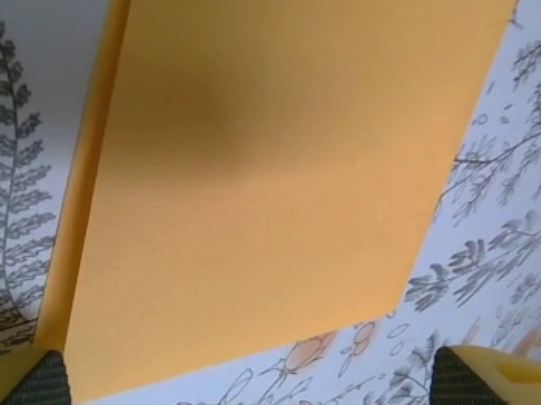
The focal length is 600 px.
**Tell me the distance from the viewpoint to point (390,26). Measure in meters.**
0.11 m

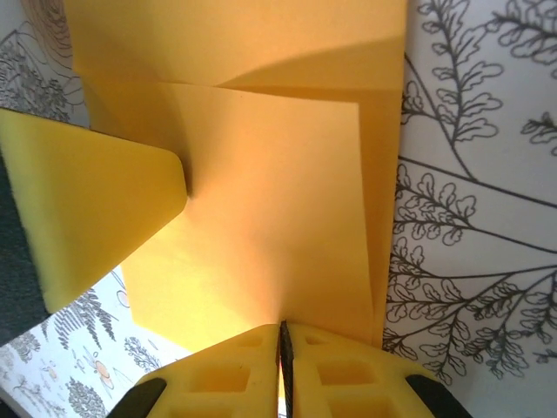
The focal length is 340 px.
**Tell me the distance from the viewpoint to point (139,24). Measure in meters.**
0.08 m

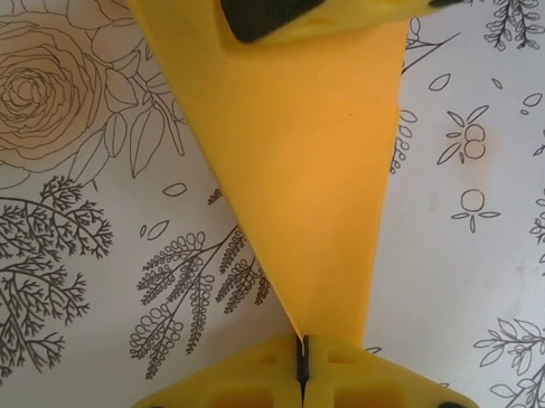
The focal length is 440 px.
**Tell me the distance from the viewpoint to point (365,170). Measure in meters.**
0.10 m

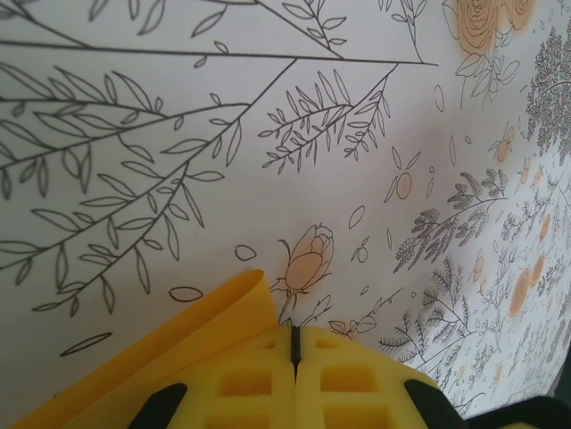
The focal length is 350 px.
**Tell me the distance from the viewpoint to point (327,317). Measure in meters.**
0.11 m

